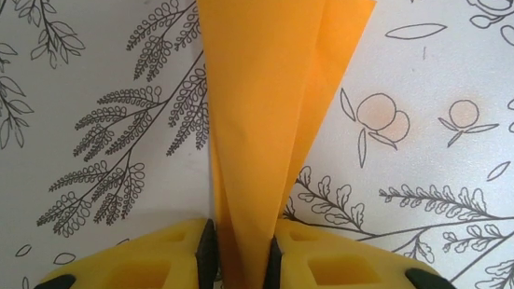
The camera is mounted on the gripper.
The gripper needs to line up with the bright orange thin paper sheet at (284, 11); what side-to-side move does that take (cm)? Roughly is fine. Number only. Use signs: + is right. +1
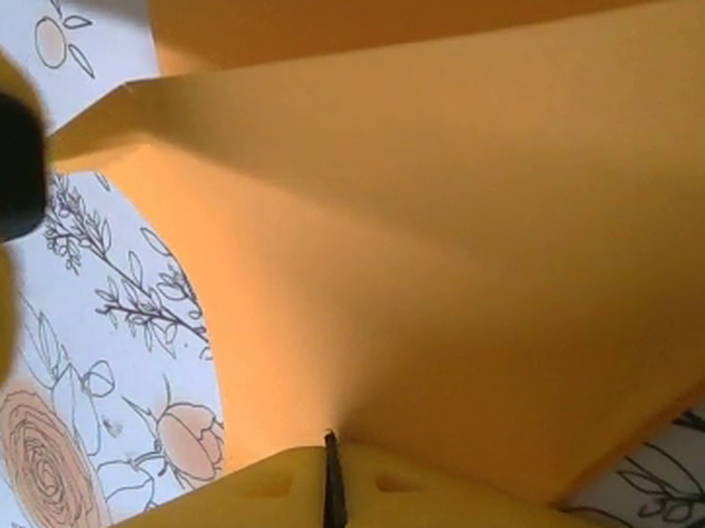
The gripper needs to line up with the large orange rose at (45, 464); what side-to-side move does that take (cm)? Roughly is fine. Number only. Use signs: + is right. -6
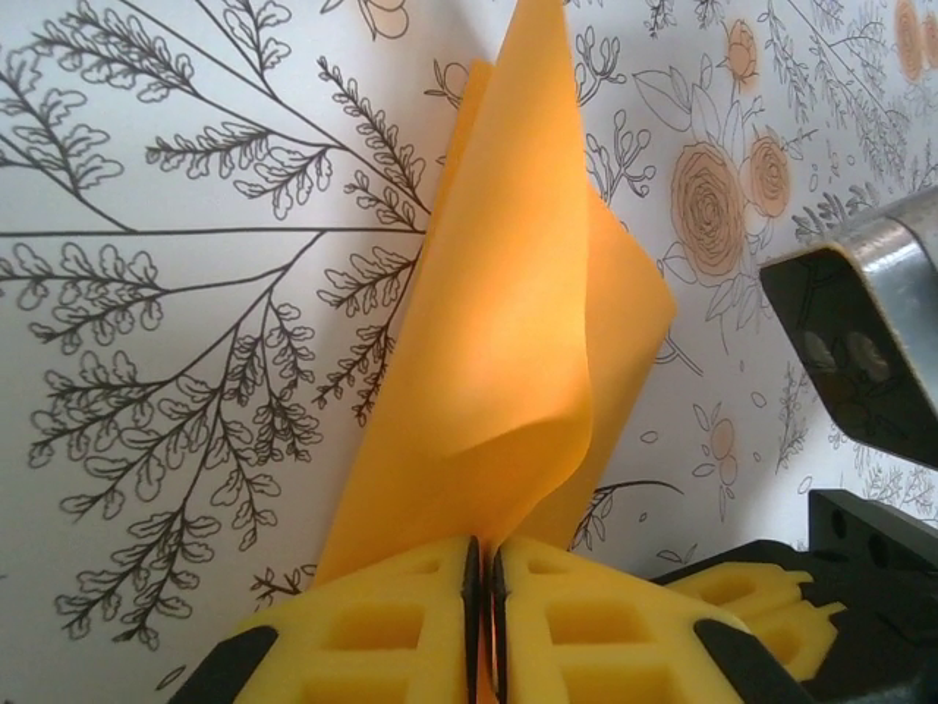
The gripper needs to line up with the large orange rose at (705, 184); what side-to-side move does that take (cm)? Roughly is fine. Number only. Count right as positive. +6
